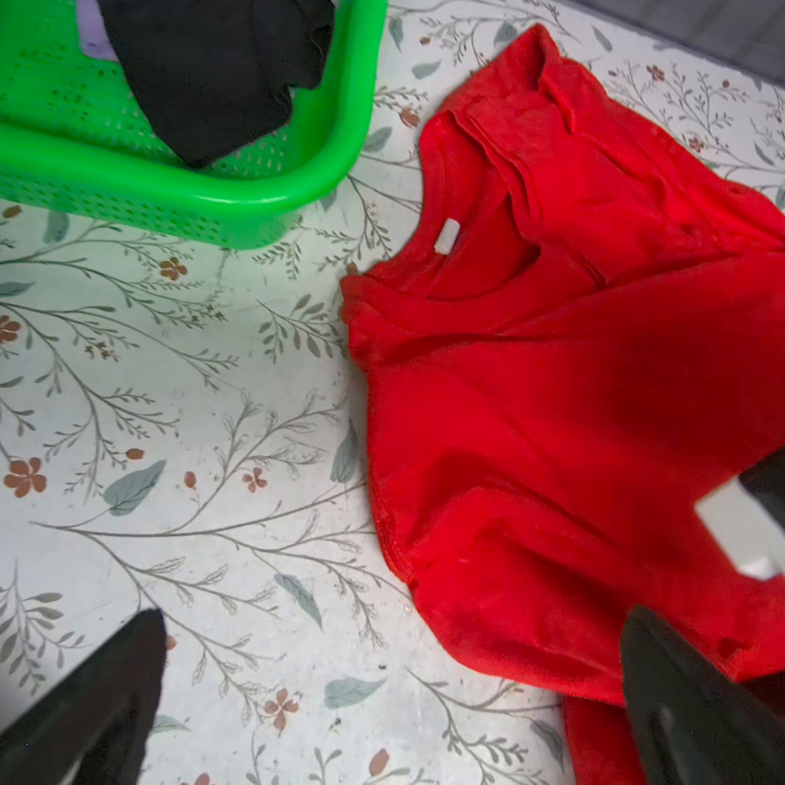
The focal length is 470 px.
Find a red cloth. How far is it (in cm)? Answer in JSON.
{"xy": [637, 327], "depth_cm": 33.4}
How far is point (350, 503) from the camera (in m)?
0.265
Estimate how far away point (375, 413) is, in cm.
25.6
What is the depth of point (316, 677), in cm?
23.3
